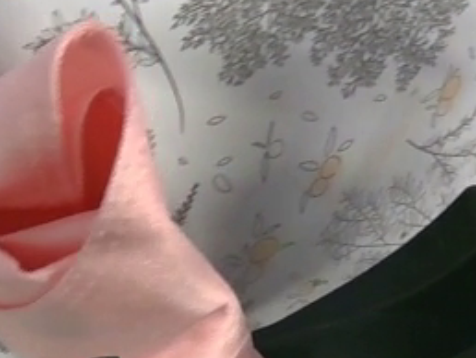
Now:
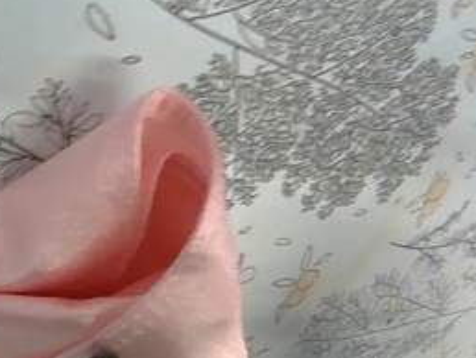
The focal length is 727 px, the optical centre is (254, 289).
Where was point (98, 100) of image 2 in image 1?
out of view
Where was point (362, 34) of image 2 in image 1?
out of view
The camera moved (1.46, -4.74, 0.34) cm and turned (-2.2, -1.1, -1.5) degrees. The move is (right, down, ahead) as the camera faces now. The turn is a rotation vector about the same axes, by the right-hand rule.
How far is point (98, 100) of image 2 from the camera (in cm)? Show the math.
Match in image 1: out of view, so can't triangulate
Depth by eye ≈ 14.6 cm
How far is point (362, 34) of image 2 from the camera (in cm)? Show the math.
Match in image 1: out of view, so can't triangulate
Depth by eye ≈ 18.3 cm
